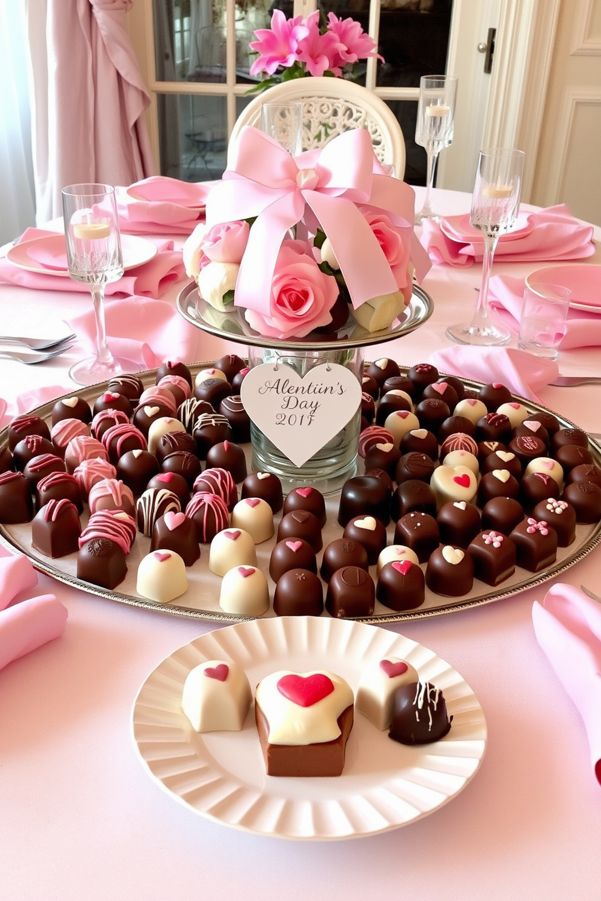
Measured point to point, the glass cylinder vase @ column 334, row 448 and the pink satin bow @ column 325, row 204 are twenty centimetres apart.
Physically, the crystal stemmed glass @ column 92, row 265 is about eighteen centimetres in length.
Of the crystal stemmed glass @ column 92, row 265 and the pink satin bow, the one in front from the camera's view is the pink satin bow.
Weighing the glass cylinder vase against the white dinner plate @ column 299, row 800 for camera distance, the nearer is the white dinner plate.
Side to side, the width of the glass cylinder vase is about eight centimetres.
Measured end to end, the white dinner plate @ column 299, row 800 is approximately twenty centimetres.
The real-world width of the pink satin bow is close to fifteen centimetres.
